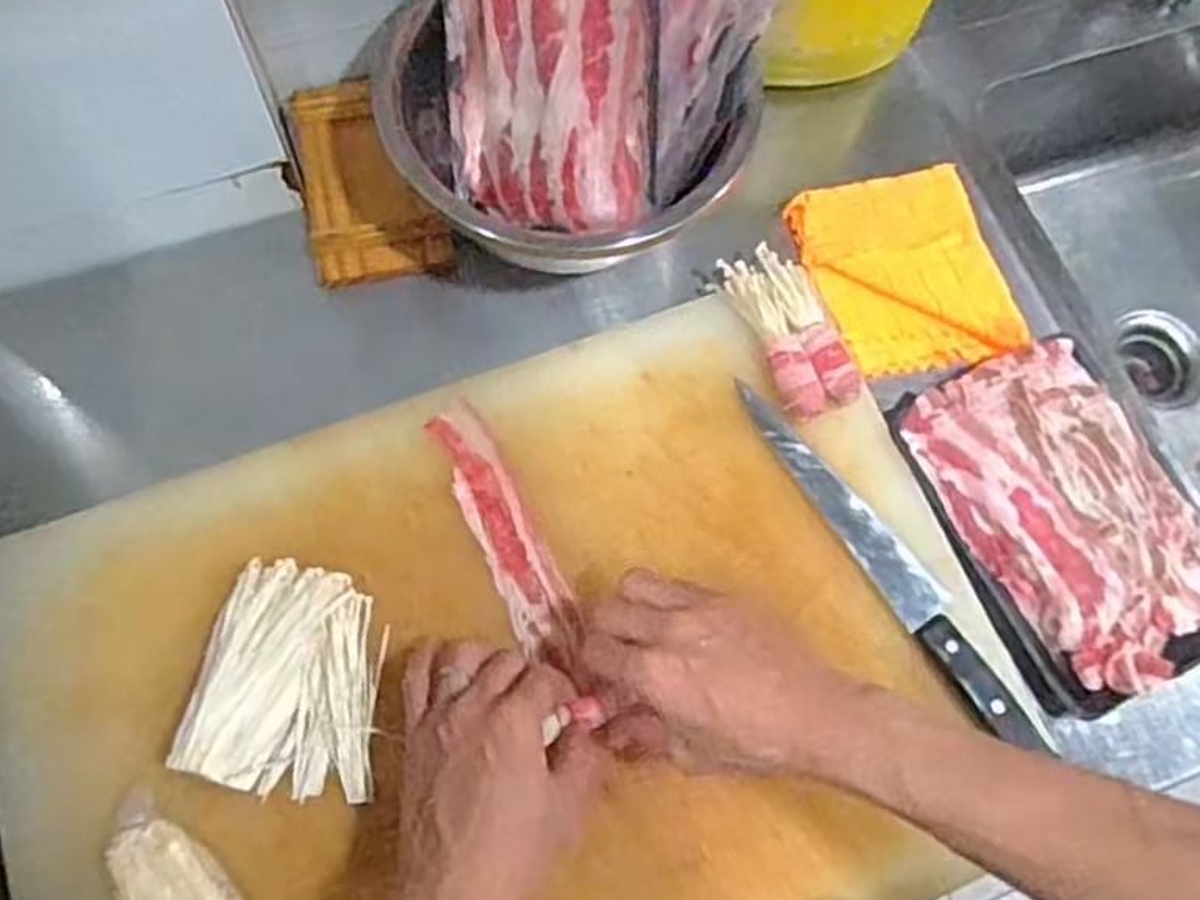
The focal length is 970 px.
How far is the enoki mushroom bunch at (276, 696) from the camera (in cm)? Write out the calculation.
Endpoints: (291, 558), (293, 799)
Physical span ≈ 14.0 cm
Apparent span = sqrt((293 - 291)^2 + (799 - 558)^2) = 241 px
Distance from the camera = focal length * physical span / apparent span = 970 * 14.0 / 241 = 56.3 cm
